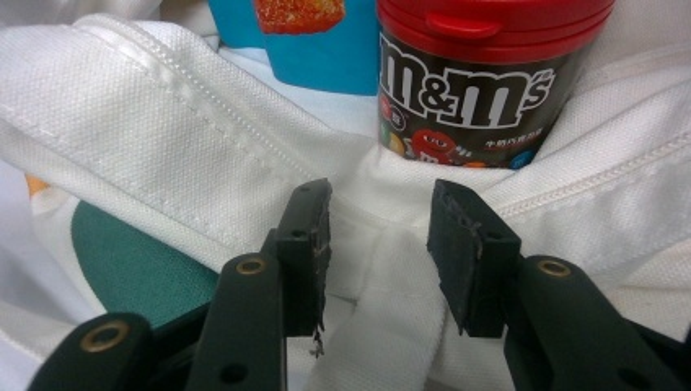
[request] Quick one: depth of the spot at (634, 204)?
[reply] 8.3 centimetres.
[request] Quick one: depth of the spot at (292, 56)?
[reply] 17.1 centimetres.
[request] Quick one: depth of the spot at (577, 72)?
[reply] 10.0 centimetres.
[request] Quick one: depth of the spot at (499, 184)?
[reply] 11.1 centimetres.
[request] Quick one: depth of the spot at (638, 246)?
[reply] 7.8 centimetres.
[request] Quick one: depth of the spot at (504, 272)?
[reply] 6.4 centimetres.
